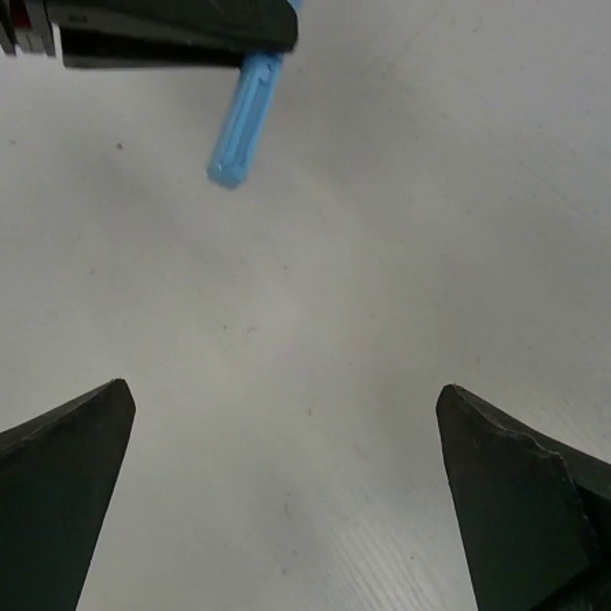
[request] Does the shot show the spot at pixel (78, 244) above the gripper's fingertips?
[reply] yes
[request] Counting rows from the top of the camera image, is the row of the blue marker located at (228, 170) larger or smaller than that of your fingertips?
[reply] smaller
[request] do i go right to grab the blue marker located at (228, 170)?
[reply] no
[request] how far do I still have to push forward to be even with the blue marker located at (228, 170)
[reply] 0.09 meters
